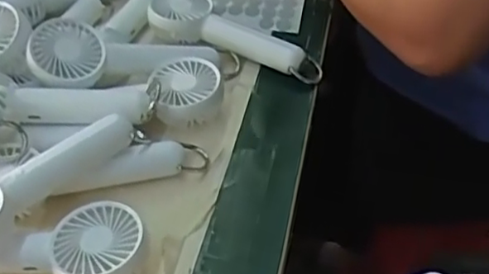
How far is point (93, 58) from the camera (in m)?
0.466
